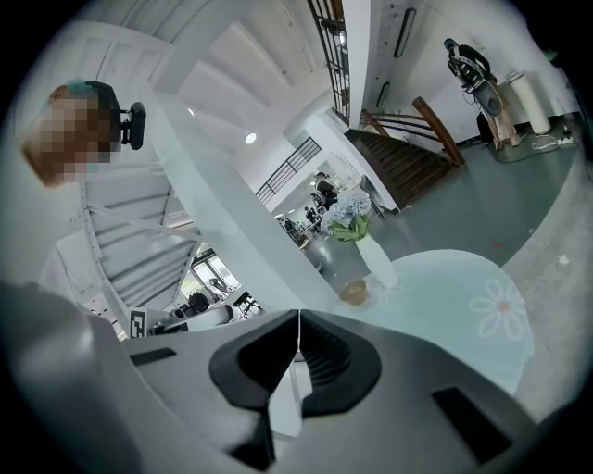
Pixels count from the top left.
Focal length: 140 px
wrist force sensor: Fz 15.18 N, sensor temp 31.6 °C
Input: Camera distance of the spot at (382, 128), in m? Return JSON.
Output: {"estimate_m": 2.72}
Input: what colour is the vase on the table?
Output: White
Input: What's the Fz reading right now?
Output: 15.18 N
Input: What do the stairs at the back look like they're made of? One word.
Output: Wood
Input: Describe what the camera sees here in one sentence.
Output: A fisheye view over a gripper's dark jaws shows a round-edged table with a vase of flowers in a large indoor space, with a staircase, a person with a pixelated face at one side and equipment in the background.
